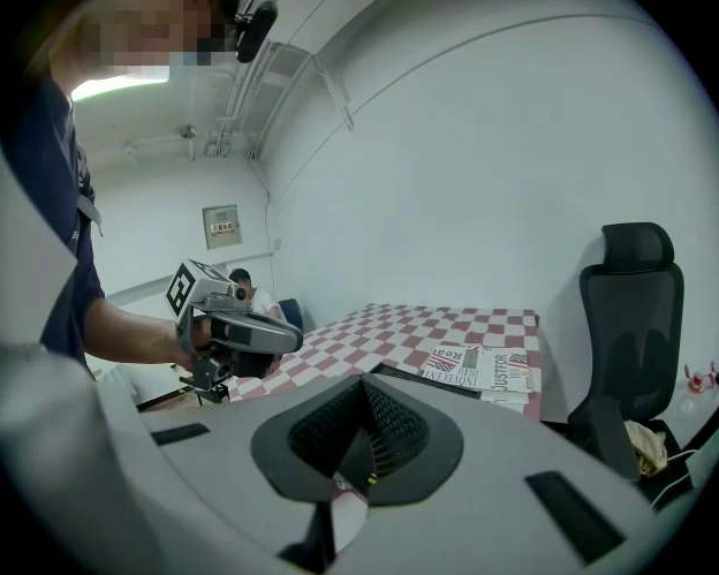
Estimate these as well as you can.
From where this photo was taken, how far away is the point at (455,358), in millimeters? 416 mm.
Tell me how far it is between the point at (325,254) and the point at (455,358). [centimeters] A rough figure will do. 134 cm.
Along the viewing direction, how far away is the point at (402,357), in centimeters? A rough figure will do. 55 cm.
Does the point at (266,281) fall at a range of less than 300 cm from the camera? Yes.
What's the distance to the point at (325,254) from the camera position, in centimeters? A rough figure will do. 153 cm.
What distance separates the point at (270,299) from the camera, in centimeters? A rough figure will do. 159 cm.
